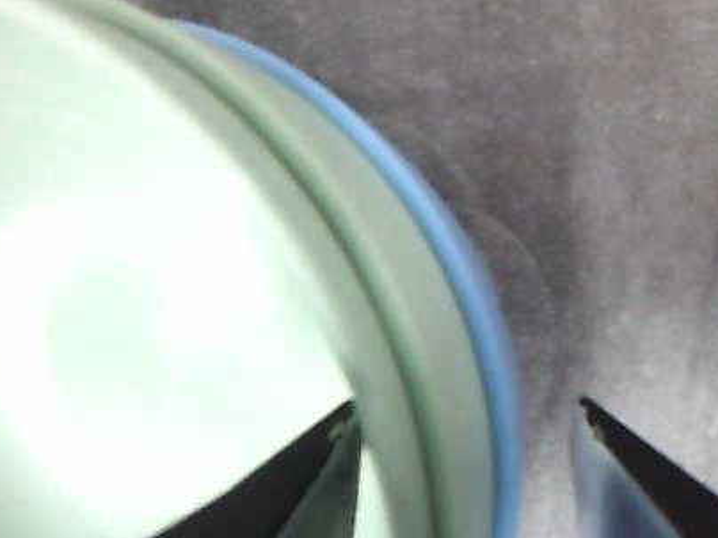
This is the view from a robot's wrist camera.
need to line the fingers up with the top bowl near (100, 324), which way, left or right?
left

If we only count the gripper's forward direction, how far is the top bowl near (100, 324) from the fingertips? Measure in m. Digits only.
0.035

